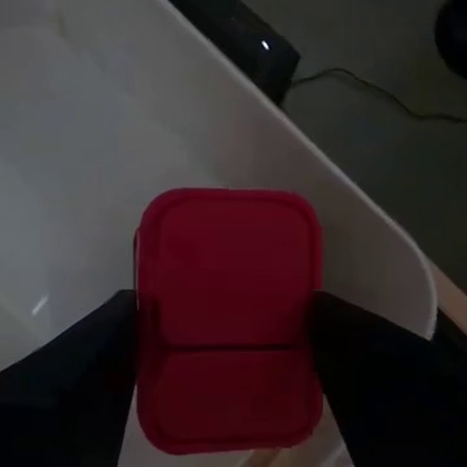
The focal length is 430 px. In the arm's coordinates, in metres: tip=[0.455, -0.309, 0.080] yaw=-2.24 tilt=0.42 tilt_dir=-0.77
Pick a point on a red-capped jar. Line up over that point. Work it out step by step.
Red-capped jar: pixel (229, 317)
Where the gripper would land: (231, 306)
Offset right in the image ≈ -0.001 m
Offset up in the image ≈ -0.002 m
Image right, in the arm's axes = (cos(yaw), sin(yaw)) = (cos(-2.24), sin(-2.24)) = (-0.620, -0.784)
Image up, in the arm's axes = (-sin(yaw), cos(yaw)) = (0.784, -0.620)
Move = offset right · image right + offset up · image up = -0.001 · (-0.620, -0.784) + (-0.002) · (0.784, -0.620) = (-0.001, 0.002) m
New position = tip + move = (0.455, -0.309) + (-0.001, 0.002) = (0.454, -0.307) m
Length of the move = √((-0.001)² + 0.002²) = 0.002 m
Lined up to begin with (within 0.02 m)? 0.002 < 0.02, so yes
